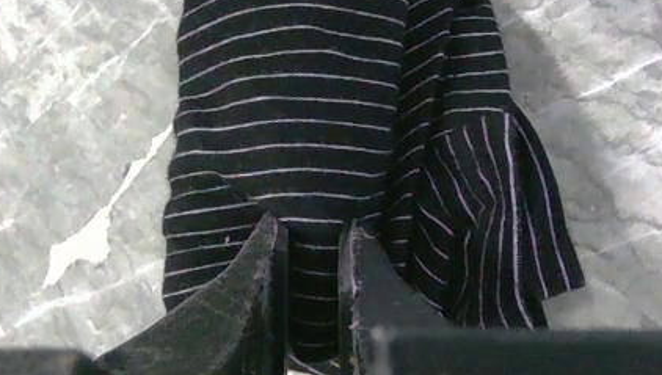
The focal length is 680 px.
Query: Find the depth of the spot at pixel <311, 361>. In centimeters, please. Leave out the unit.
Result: 14.9
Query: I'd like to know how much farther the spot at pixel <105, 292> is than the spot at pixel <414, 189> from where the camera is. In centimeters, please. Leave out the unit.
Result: 7.4
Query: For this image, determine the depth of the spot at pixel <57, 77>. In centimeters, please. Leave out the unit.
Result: 24.7
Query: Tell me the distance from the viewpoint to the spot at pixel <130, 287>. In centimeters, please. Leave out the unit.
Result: 21.9
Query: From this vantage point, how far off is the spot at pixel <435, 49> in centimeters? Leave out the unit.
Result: 15.5
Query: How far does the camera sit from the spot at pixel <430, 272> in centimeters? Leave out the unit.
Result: 15.0
